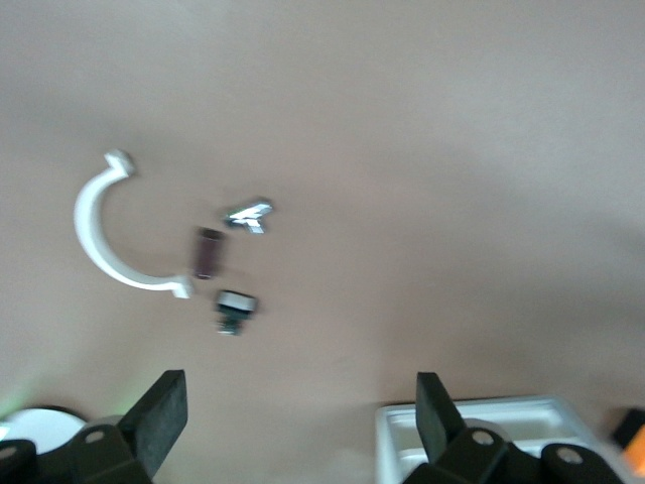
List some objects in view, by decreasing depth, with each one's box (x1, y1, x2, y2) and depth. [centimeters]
1. white plastic tray: [376, 396, 636, 484]; 60.5 cm
2. black electrical connector: [215, 290, 257, 336]; 51.9 cm
3. shiny metal connector: [224, 199, 273, 235]; 48.4 cm
4. white curved plastic handle: [75, 150, 192, 298]; 48.3 cm

